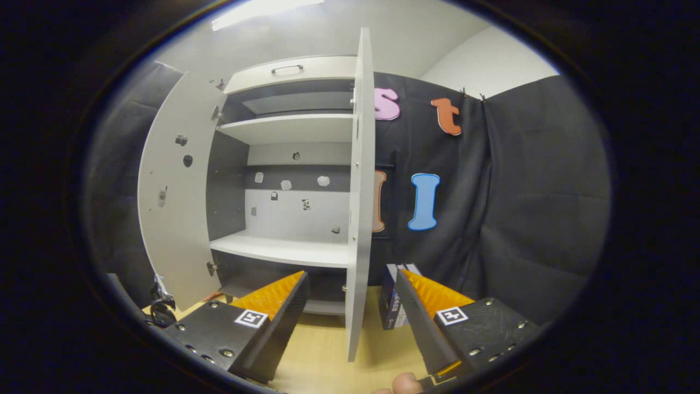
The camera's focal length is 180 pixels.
**Question:** What's the z-distance of the point at x=442, y=162 from the camera (centimetres)? Format: JSON
**Answer:** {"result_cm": 70.9}

**Question:** Depth reading at the point at x=401, y=162 (centimetres)? Format: JSON
**Answer:** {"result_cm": 72.0}

**Question:** distance from the point at x=408, y=114 to the point at x=465, y=259 (centimetres)? Format: JSON
**Answer:** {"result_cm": 91.0}

**Question:** What's the straight distance from the point at x=442, y=162 over to the point at x=403, y=171 (centimetres)? Format: JSON
**Answer:** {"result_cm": 20.3}

